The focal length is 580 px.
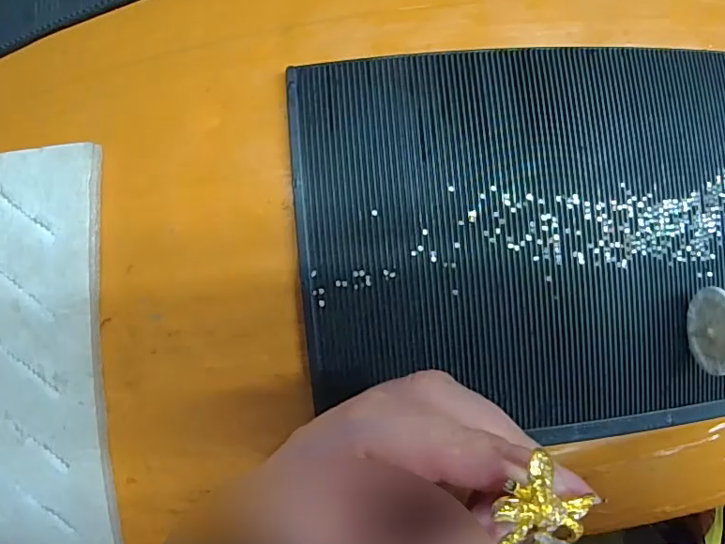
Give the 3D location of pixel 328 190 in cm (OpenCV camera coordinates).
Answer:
(-1.1, -2.7, 19.2)

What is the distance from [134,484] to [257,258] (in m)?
0.102

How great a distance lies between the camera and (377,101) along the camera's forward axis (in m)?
0.191

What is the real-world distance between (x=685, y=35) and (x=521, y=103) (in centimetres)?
7.7

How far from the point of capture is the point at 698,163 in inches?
7.13

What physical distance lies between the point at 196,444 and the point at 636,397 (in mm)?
160

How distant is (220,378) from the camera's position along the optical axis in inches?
7.85

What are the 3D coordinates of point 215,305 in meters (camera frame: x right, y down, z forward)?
(-0.052, 0.012, 0.200)

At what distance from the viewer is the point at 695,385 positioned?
183mm

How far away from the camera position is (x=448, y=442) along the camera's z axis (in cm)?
11.9

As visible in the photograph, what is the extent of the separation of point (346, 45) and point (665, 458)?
0.192 meters

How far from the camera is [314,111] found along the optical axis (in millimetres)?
192

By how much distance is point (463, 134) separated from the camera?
19.0 cm

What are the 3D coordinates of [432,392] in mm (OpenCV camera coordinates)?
(17, 29, 136)

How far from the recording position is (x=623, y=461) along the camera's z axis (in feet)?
0.621

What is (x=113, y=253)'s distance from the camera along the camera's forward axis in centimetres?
20.3

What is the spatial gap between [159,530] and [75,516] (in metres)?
0.036
